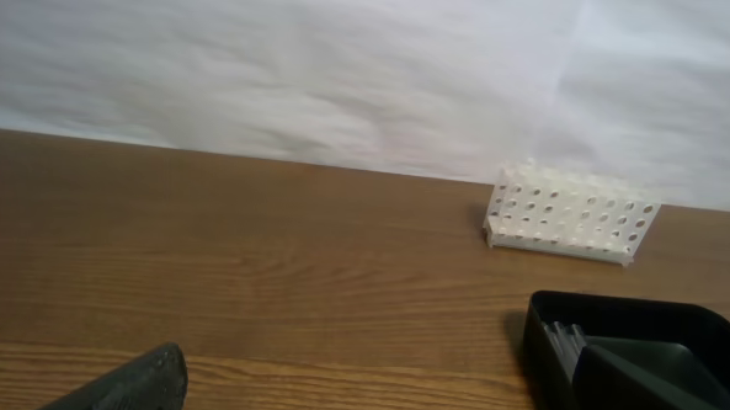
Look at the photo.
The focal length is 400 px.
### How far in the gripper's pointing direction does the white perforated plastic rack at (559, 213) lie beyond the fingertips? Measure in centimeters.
35.7 cm.

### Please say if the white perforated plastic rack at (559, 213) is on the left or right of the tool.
Right.

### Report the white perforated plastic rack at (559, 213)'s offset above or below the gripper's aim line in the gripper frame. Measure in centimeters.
12.2 cm down.

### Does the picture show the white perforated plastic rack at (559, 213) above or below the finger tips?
Above.

